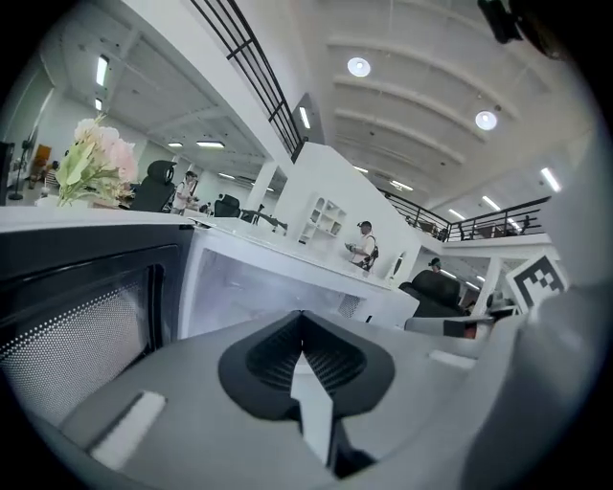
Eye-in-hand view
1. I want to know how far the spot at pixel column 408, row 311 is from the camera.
Approximately 0.23 meters.
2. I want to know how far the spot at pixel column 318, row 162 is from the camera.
Approximately 2.86 meters.
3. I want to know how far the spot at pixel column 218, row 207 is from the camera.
Approximately 1.89 meters.
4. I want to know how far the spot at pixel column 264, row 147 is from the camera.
Approximately 2.27 meters.
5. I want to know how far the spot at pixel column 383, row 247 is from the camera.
Approximately 2.64 meters.
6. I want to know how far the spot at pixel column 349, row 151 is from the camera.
Approximately 3.97 meters.
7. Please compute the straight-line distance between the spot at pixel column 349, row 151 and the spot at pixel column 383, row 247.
roughly 3.24 meters
